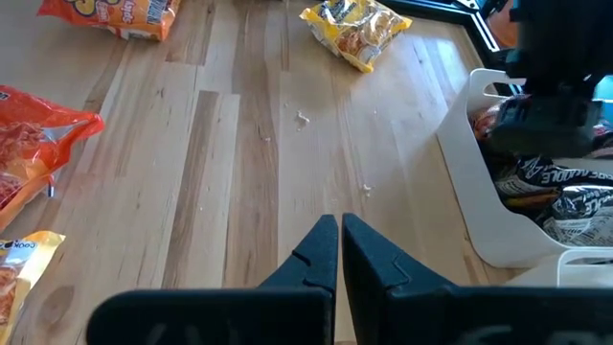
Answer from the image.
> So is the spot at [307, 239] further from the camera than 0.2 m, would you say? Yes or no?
no
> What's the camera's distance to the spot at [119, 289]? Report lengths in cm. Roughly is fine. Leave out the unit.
23
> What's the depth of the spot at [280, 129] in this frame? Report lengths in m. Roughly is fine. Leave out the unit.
0.34
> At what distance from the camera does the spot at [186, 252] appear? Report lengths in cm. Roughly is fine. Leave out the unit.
25
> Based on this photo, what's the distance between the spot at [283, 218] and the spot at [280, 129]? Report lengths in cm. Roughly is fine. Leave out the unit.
10
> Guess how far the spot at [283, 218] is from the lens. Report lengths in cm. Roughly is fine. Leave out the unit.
28
